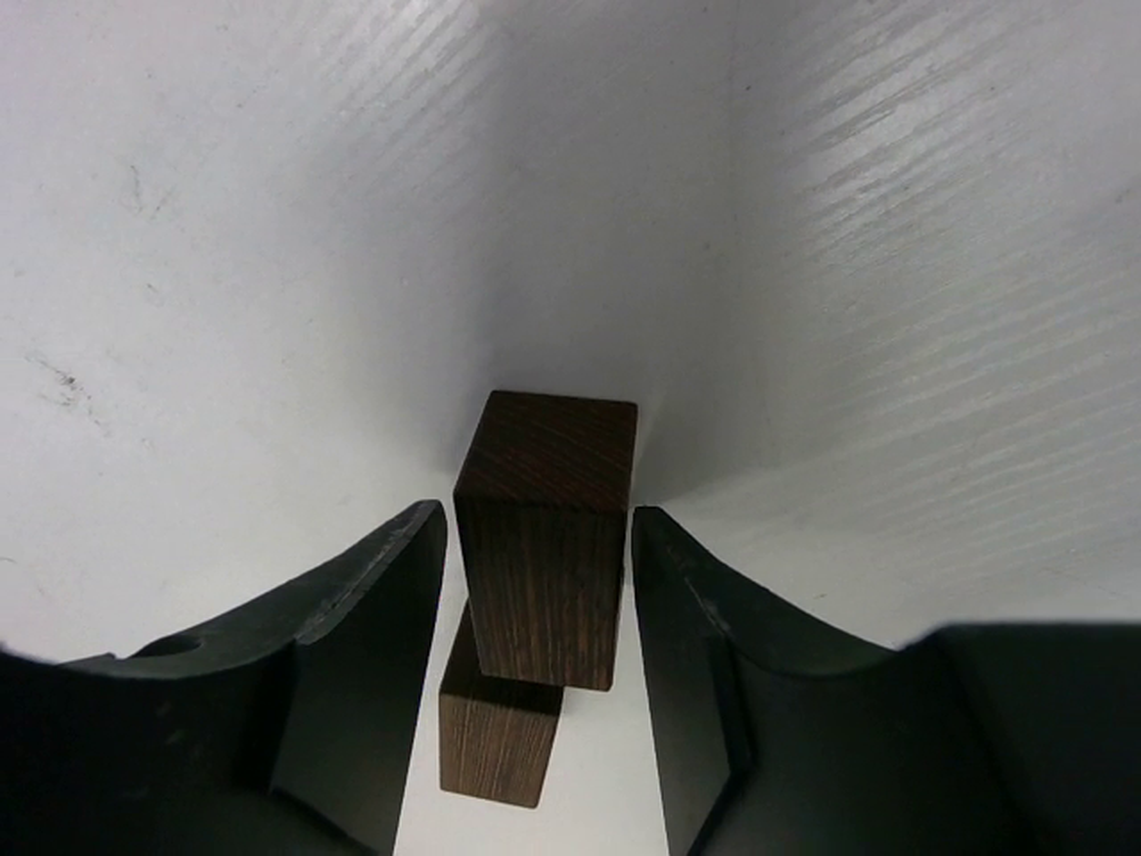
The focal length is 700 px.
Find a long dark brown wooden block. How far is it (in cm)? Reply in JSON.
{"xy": [544, 477], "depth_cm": 12.3}
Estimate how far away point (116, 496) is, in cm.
18.2
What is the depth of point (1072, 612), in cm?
15.7
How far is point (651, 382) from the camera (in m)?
0.132
